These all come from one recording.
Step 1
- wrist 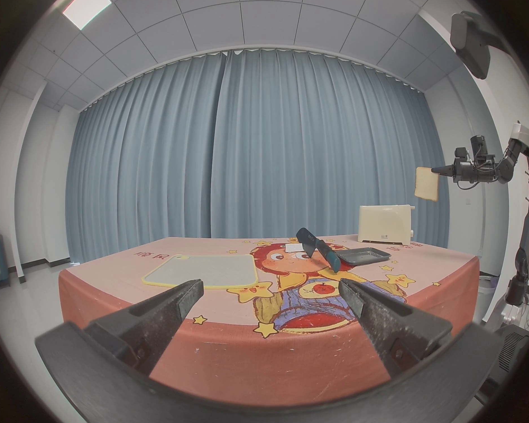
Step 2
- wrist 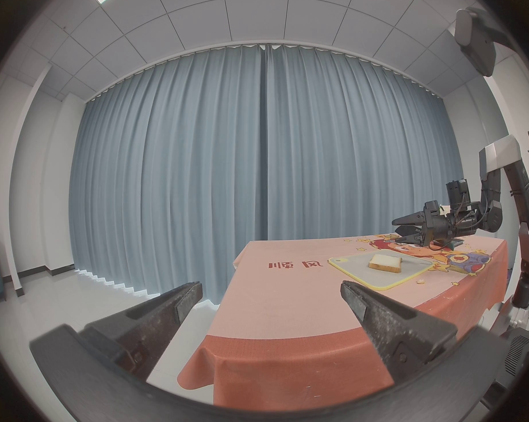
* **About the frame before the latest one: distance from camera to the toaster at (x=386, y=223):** 0.48 meters
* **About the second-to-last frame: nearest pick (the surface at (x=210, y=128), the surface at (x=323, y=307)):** the surface at (x=323, y=307)
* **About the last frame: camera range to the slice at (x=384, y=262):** 0.29 meters
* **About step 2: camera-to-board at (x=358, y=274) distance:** 0.28 meters
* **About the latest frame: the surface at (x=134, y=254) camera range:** 1.21 meters
